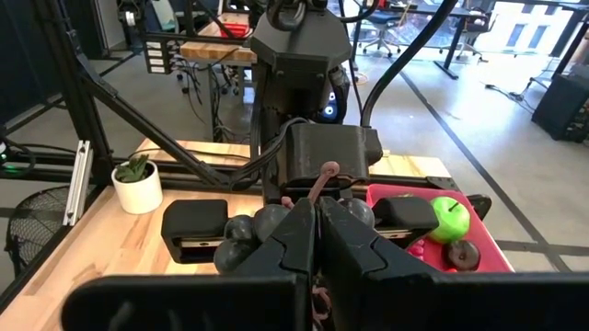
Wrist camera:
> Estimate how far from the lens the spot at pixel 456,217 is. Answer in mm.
507
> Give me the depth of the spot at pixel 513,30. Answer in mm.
4412
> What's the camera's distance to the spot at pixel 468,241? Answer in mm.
478
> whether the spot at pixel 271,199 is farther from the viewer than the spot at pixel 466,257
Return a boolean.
false
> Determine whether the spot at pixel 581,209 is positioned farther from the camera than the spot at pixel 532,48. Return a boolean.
false
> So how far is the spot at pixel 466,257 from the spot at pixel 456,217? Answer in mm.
71
